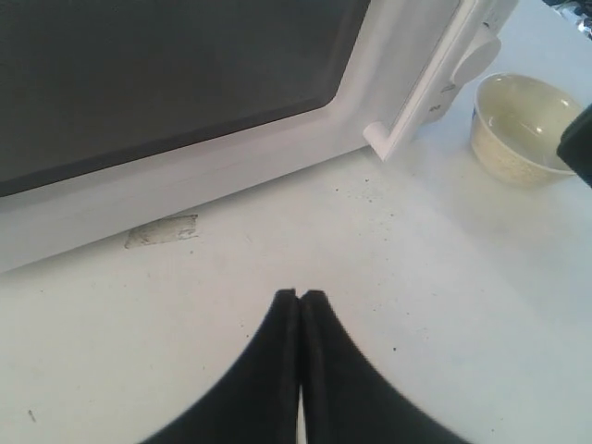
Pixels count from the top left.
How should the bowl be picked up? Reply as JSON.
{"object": "bowl", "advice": "grip the rim gently and keep it level"}

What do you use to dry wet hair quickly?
A hair dryer.

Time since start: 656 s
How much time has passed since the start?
656 s

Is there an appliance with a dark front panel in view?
Yes, at the top left.

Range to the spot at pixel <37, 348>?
278 millimeters

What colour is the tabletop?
Off-white.

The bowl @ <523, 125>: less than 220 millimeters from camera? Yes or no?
no

